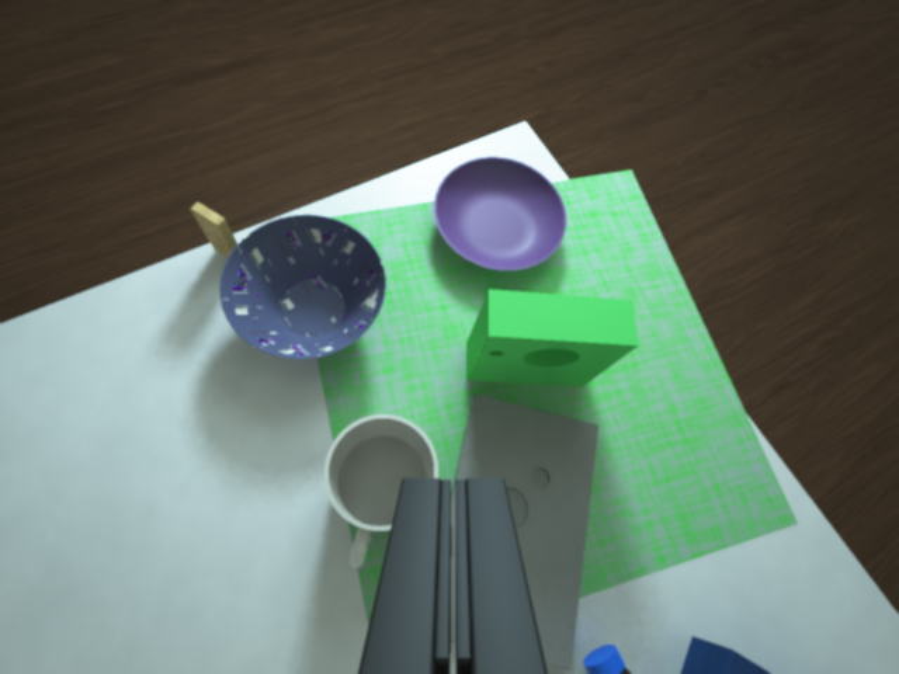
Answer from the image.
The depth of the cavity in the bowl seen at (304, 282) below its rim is 2.2 inches.
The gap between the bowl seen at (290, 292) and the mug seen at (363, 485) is 2.7 inches.
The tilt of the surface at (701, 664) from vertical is 0°.
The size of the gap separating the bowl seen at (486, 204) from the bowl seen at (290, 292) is 3.2 inches.
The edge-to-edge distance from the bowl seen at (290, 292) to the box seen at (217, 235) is 0.7 inches.
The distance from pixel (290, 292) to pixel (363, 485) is 8.1 inches.
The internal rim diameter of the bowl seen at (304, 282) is 5.6 inches.
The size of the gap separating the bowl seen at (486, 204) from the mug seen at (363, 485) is 7.3 inches.
